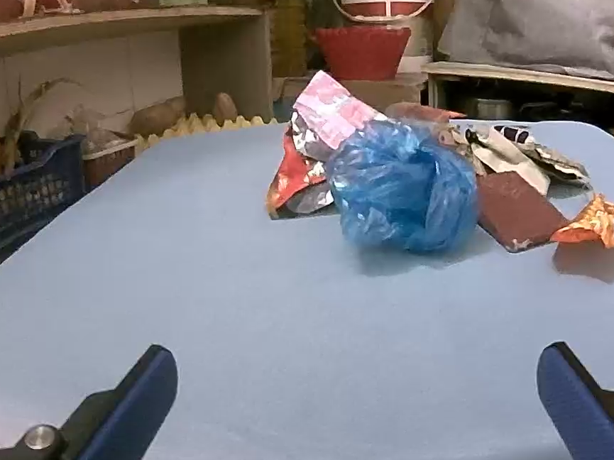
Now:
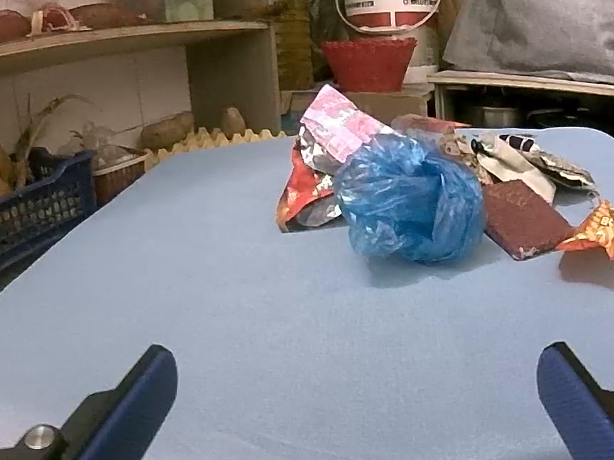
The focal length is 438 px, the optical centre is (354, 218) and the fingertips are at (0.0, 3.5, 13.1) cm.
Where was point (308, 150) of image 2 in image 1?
[300, 136]
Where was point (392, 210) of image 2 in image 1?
[385, 197]
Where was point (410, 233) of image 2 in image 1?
[403, 221]
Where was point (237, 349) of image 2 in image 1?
[224, 337]
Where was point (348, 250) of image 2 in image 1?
[339, 237]
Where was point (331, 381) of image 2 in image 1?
[320, 372]
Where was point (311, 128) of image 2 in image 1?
[304, 114]
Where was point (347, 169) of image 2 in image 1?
[339, 155]
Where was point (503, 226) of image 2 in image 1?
[497, 218]
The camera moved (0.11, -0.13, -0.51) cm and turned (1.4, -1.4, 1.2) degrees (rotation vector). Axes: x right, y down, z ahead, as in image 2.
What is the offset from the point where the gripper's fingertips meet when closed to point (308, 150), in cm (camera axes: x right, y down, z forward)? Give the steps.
In image 1: (300, 136)
Lens distortion: small
Without the rotation = (300, 136) rotated by (-1.4, 1.4, -1.2) degrees = (309, 148)
Shift in y = 148 − 150 = -2 px, too small to triangulate
Estimated depth ≈ 37.0 cm
Right of the camera = (x − centre x) × depth / focal length = (308 − 354) × 37.0 / 438 = -3.9 cm
Down from the camera = (y − centre y) × depth / focal length = (150 − 218) × 37.0 / 438 = -5.7 cm
Offset = (right, down, depth) − fingertips = (-3.9, -5.7, 37.0) − (0.0, 3.5, 13.1) = (-3.9, -9.2, 23.9) cm
Would closing now pinch that exact spot? no
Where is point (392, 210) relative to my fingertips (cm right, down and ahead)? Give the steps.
In image 1: (385, 197)
Lens distortion: small
Without the rotation = (385, 197) rotated by (-1.4, 1.4, -1.2) degrees = (395, 207)
Shift in x = 395 − 392 = 3 px, too small to triangulate
Estimated depth ≈ 26.1 cm
Right of the camera = (x − centre x) × depth / focal length = (392 − 354) × 26.1 / 438 = 2.3 cm
Down from the camera = (y − centre y) × depth / focal length = (210 − 218) × 26.1 / 438 = -0.5 cm
Offset = (right, down, depth) − fingertips = (2.3, -0.5, 26.1) − (0.0, 3.5, 13.1) = (2.3, -4.0, 13.0) cm
Would closing now pinch that exact spot? no
